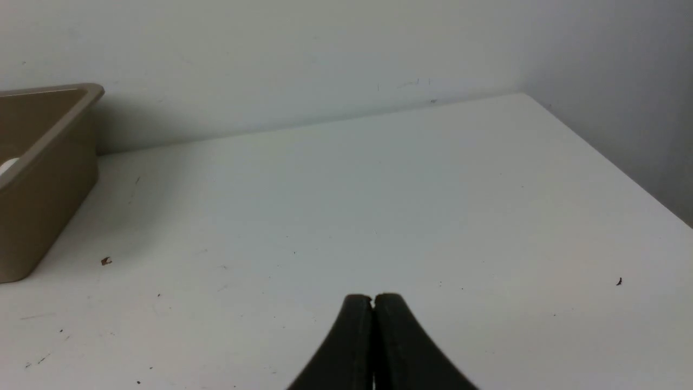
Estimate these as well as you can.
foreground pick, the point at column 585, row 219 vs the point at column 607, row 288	The point at column 607, row 288
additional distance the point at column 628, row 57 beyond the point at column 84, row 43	4.1 inches
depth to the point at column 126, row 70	20.7 inches
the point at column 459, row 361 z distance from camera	11.5 inches
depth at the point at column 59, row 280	15.2 inches
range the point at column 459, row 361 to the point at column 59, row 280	12.2 inches
